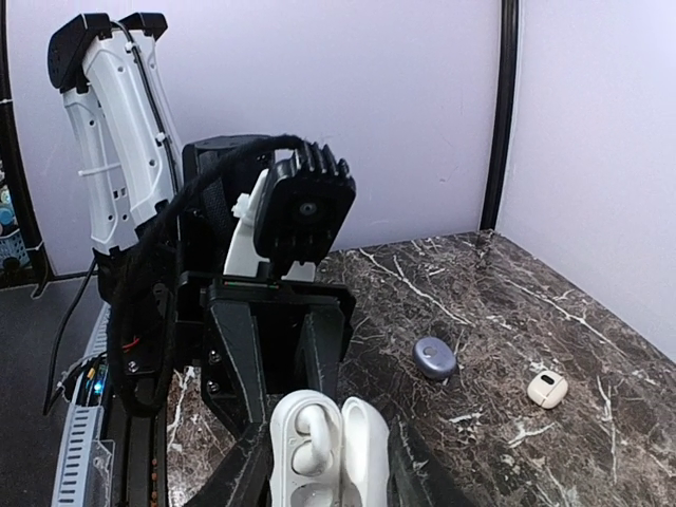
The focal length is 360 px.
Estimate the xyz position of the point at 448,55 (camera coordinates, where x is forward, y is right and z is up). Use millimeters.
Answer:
(650, 251, 415)

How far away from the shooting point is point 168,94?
1.743ft

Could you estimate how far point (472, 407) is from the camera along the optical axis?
36.5cm

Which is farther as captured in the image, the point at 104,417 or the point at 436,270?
the point at 436,270

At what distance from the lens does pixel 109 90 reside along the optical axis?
25.8cm

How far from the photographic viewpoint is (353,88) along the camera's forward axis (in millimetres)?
628

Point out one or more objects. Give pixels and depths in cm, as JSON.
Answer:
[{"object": "pale earbud", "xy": [318, 442], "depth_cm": 11.3}]

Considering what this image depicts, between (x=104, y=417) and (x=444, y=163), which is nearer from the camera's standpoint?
(x=104, y=417)

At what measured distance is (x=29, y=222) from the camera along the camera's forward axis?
0.516 meters

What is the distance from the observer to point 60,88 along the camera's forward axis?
0.283 metres

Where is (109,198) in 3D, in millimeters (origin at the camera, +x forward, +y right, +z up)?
(349, -242, 63)

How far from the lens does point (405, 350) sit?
45.5 cm

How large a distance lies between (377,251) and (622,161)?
19.81 inches

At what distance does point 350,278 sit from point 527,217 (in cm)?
45.5

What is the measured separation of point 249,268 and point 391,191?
60.4 cm

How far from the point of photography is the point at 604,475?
0.832ft

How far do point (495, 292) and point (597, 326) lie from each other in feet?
0.629

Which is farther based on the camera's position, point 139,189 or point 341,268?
point 341,268
